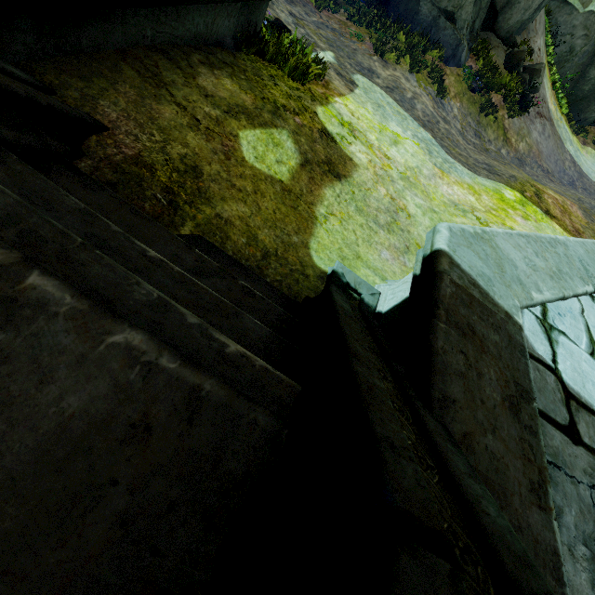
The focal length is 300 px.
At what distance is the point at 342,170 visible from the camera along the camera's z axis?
380 cm

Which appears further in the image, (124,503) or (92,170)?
(92,170)

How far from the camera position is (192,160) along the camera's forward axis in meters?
2.30

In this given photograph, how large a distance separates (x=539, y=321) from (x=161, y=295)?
2.44 m

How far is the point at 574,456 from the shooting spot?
1.50 metres

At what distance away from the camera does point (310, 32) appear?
7305 millimetres

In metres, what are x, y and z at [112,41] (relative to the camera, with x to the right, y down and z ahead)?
(-1.42, -1.96, 2.27)

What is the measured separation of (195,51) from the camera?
3.02 meters

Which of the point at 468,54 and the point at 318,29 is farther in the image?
the point at 468,54

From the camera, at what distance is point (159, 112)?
2.30m

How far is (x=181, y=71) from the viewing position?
269 cm

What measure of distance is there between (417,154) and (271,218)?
4763mm

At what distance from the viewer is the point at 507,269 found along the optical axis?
7.21 ft

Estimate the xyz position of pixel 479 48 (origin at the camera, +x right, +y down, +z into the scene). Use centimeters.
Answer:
(720, -985, 1179)

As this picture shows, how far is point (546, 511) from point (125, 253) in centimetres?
200

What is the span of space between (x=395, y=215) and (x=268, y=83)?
2.32 m

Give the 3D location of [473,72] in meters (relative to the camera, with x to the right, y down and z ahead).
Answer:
(6.62, -8.47, 11.18)

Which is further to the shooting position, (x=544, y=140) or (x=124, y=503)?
(x=544, y=140)

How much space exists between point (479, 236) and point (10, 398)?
2652mm

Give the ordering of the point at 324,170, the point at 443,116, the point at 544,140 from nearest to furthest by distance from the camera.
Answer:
1. the point at 324,170
2. the point at 443,116
3. the point at 544,140

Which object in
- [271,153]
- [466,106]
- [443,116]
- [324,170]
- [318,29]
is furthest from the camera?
[466,106]

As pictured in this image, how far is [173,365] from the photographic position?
0.81m

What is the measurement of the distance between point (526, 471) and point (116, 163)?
271 cm
